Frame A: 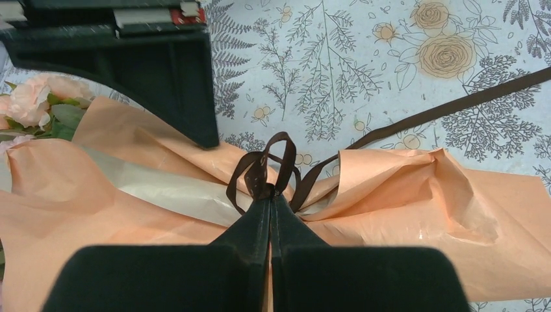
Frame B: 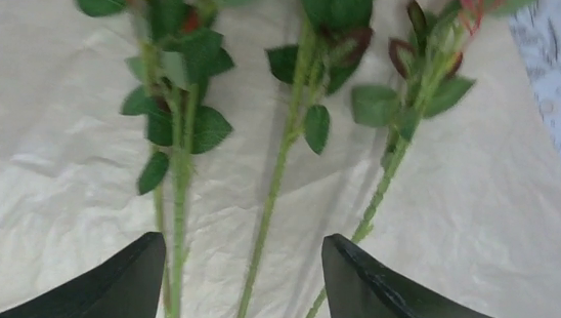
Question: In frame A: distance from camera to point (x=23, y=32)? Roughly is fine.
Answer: 0.13 m

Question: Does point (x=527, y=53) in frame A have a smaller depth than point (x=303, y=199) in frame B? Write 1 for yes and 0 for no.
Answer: 1

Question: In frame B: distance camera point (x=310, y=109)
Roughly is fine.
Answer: 0.29 m

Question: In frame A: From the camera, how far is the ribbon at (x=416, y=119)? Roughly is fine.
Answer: 0.22 m

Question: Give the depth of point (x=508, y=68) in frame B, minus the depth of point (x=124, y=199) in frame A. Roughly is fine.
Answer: 0.09 m

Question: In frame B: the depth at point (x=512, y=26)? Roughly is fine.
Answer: 0.32 m

